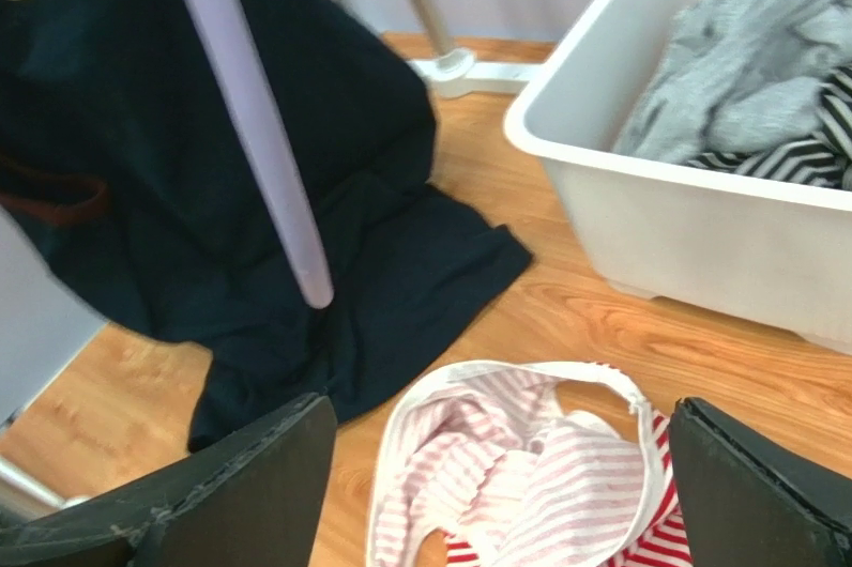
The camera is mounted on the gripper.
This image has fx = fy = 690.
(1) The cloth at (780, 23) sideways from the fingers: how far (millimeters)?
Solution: It comes to 180 mm to the right.
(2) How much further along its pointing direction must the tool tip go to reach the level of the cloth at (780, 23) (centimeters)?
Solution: 35.1 cm more.
